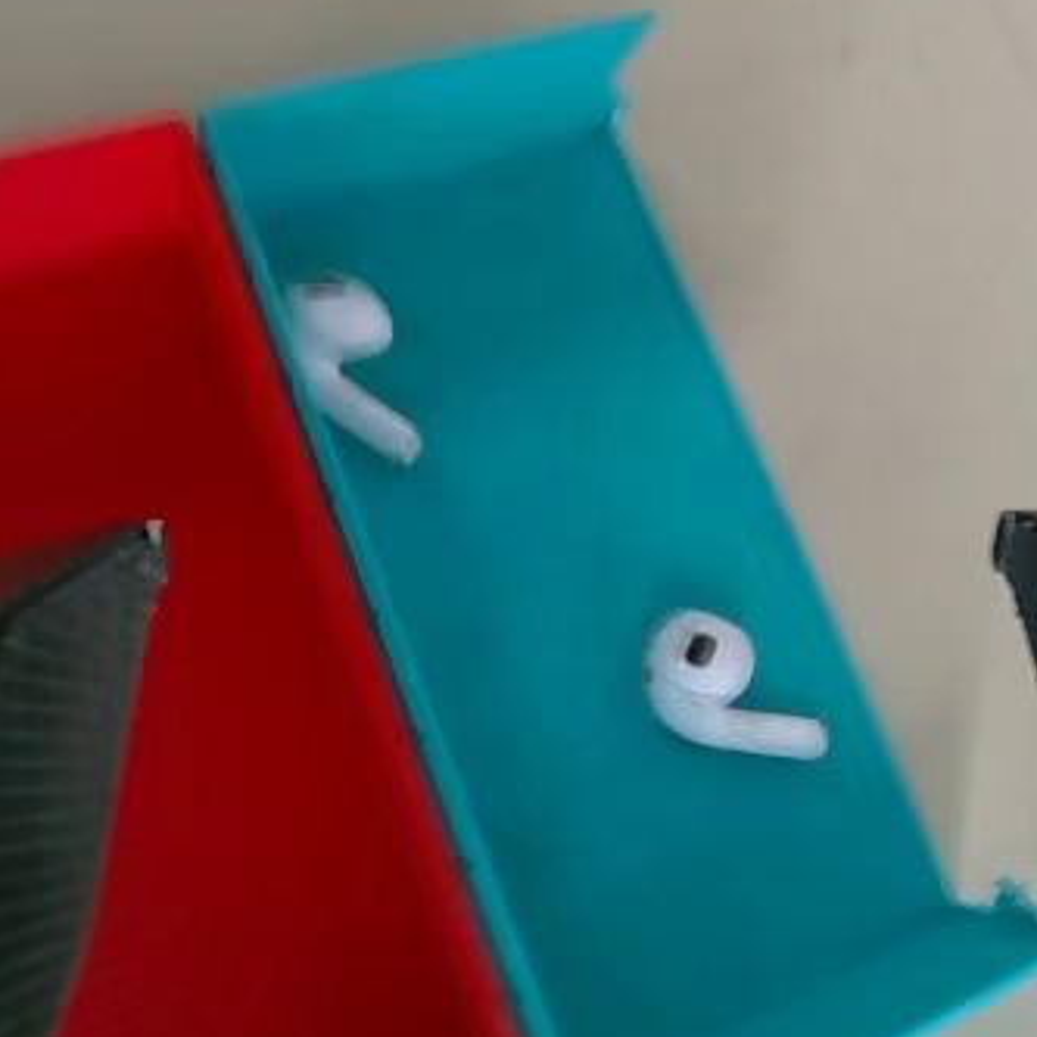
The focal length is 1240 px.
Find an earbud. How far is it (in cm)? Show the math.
Pixel: (699, 658)
Endpoints: (661, 627), (769, 756)
Apparent span = √((769 - 661)² + (756 - 627)²) = 168 px
True span ≈ 3.3 cm
Distance from the camera = focal length · true span / apparent span = 1240 · 3.3 / 168 = 24.4 cm
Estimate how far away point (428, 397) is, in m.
0.257
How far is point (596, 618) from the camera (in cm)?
25.2
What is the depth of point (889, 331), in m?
0.293
